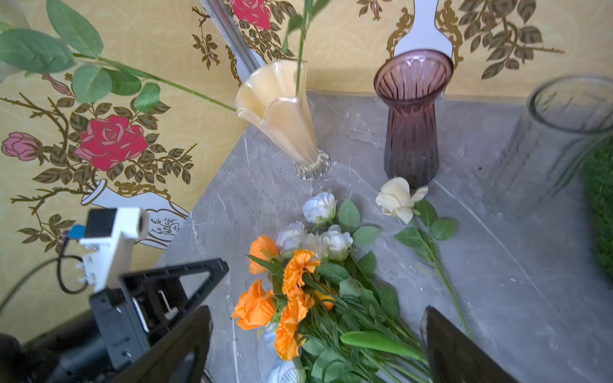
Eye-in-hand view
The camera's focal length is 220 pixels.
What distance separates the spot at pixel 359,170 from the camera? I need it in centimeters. Approximately 50.5 centimeters.
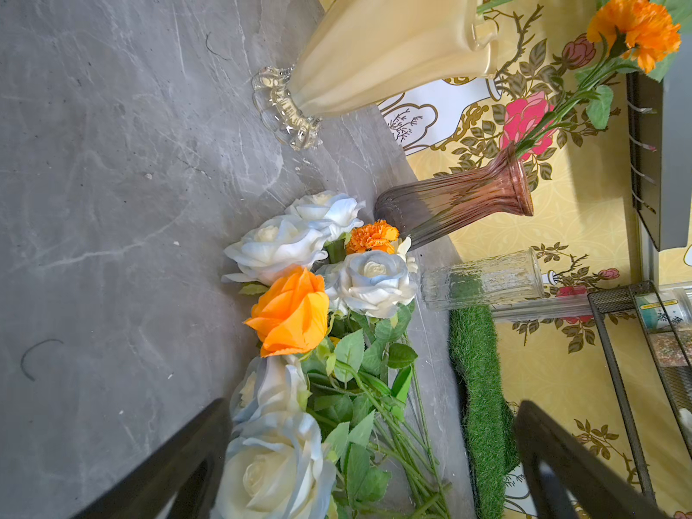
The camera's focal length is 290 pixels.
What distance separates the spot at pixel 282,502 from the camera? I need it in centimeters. Approximately 17.5 centimeters.
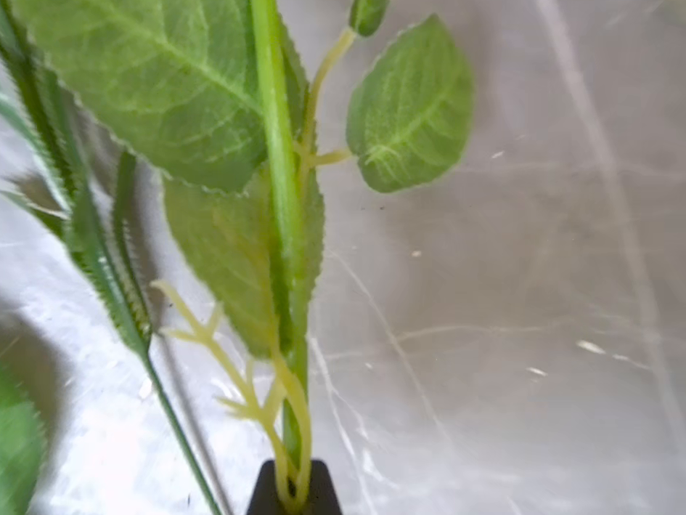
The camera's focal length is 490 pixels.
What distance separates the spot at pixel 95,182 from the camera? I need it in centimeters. Approximately 12.5 centimeters.
